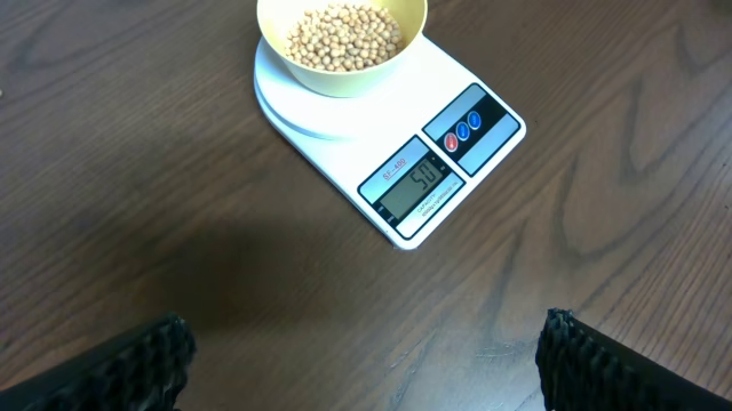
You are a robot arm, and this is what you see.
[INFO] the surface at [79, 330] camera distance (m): 0.258
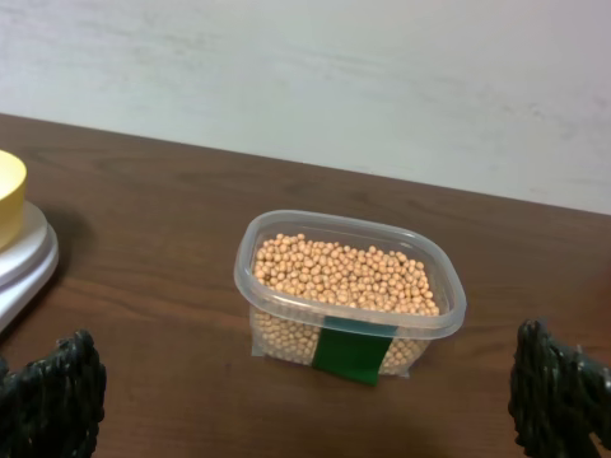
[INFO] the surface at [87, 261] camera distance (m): 0.360
